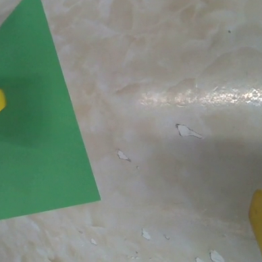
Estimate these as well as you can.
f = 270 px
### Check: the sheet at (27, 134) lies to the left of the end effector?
Yep

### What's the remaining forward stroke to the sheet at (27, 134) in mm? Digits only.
154

